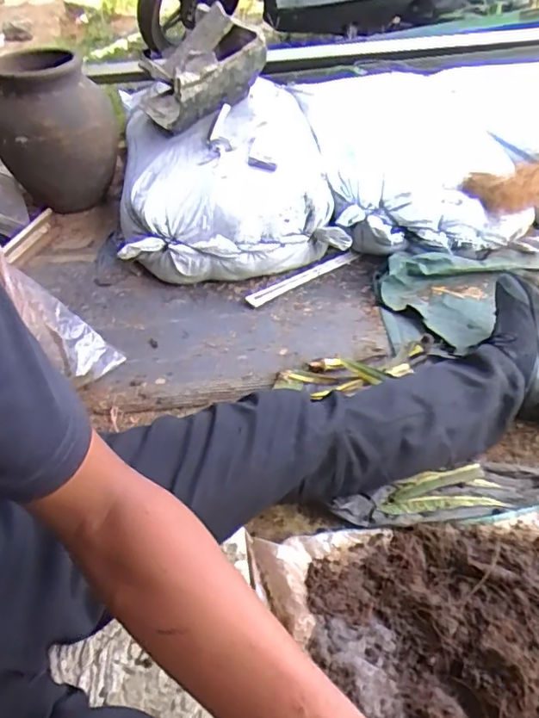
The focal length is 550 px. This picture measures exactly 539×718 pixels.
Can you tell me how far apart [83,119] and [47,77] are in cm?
9.5

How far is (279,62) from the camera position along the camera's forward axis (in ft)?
4.495

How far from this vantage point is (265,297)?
3.373 feet

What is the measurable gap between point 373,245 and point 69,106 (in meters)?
0.663

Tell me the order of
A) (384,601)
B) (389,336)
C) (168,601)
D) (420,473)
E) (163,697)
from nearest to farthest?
(168,601)
(163,697)
(384,601)
(420,473)
(389,336)

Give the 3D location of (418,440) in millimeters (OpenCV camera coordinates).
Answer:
(192, 105, 713)

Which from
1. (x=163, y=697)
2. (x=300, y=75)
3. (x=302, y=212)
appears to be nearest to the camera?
(x=163, y=697)

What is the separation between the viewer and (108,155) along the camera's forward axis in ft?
3.733

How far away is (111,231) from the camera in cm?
120.8

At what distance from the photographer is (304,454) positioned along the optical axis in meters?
0.620

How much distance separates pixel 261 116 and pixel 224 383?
575 mm

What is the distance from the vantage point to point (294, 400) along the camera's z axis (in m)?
0.657

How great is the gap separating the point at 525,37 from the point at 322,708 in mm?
1661

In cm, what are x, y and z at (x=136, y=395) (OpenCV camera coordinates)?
(-21.0, 5.8, 87.3)

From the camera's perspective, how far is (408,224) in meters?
1.071

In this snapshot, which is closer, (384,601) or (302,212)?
(384,601)

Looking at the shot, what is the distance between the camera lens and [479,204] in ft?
3.490

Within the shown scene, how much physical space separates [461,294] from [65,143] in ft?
2.745

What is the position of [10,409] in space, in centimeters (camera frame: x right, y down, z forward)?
(-12.6, 2.4, 26.9)

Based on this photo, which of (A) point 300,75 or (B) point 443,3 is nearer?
(A) point 300,75

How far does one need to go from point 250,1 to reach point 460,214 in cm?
188.0

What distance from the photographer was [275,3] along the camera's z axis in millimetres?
1826

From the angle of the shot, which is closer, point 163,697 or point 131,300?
point 163,697
